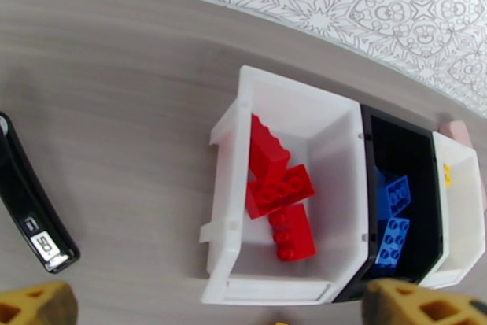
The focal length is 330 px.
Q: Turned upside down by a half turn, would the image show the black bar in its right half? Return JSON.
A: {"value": "yes"}
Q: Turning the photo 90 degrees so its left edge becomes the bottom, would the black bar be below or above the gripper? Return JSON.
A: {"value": "below"}
